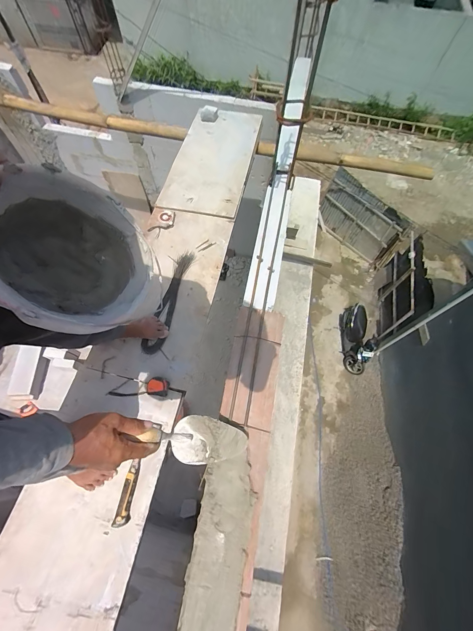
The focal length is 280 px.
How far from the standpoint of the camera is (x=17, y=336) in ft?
1.673

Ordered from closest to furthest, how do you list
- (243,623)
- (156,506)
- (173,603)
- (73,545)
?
(243,623) < (73,545) < (173,603) < (156,506)

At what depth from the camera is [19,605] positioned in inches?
28.52

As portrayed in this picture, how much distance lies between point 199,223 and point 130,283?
89.0 centimetres

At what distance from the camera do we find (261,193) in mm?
2510

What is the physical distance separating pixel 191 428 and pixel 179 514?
230.3 cm

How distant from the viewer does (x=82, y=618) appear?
727mm

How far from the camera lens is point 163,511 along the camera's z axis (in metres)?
2.316

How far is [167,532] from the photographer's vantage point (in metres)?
2.194

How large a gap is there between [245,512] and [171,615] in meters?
1.241

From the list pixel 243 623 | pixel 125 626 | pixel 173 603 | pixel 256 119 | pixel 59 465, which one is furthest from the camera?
pixel 256 119

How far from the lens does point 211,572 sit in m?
0.453

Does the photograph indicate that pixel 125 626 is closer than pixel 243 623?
No

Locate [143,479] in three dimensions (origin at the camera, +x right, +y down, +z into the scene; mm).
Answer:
(-286, 504, 865)

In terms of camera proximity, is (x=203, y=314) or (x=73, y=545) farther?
(x=203, y=314)

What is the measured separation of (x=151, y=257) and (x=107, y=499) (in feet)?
2.526

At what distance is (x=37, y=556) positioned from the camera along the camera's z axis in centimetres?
77.1

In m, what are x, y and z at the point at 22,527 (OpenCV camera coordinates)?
(-0.608, 0.599, 0.796)

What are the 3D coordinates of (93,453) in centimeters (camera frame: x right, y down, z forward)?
(-19.0, 18.4, 37.4)

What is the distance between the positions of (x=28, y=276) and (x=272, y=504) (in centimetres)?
266.3

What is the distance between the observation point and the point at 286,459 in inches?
98.08

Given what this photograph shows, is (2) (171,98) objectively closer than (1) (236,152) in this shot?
No

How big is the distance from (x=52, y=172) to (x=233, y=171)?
121.7cm
